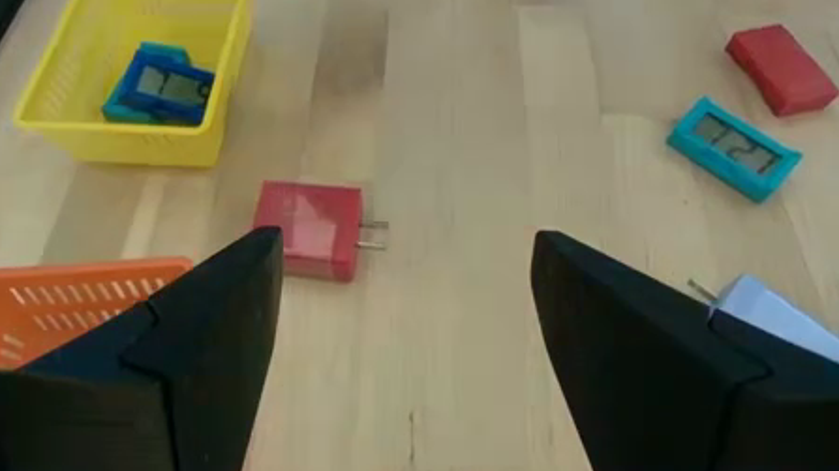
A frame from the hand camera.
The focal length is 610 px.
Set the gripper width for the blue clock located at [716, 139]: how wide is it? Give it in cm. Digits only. 3.7
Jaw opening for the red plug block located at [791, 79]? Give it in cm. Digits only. 3.8
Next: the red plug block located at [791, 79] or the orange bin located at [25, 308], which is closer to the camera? orange bin
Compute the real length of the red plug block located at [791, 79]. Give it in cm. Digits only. 6.3
